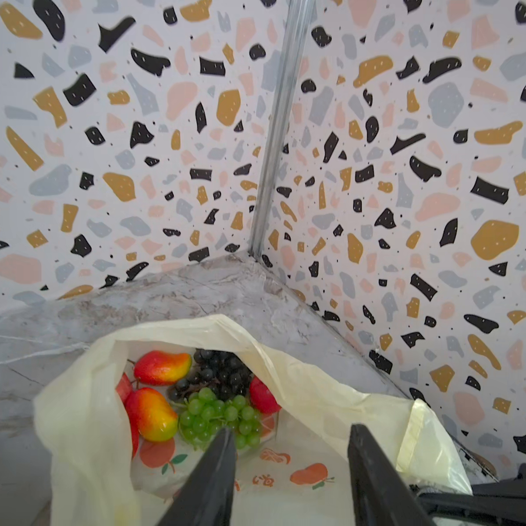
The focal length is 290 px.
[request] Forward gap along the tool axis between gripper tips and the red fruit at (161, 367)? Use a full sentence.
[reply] Along the tool axis, the red fruit at (161, 367) sits beyond the tool tip by 28.0 cm.
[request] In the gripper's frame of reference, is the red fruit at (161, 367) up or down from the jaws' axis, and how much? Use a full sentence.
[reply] The up/down move of the end effector in its own frame that lines it up with the red fruit at (161, 367) is 23.6 cm down.
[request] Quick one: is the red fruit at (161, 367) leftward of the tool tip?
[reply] yes
